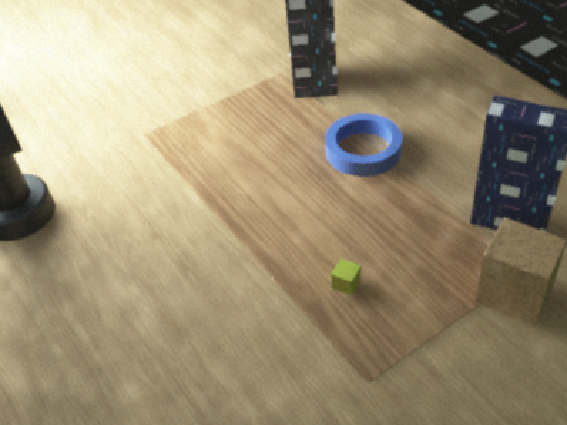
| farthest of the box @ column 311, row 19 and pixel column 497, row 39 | Pixel column 497, row 39. |
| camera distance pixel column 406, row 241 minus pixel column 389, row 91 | -21.3 cm. |
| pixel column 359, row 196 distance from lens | 88.5 cm. |
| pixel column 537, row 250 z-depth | 69.1 cm. |
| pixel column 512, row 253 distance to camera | 69.2 cm. |
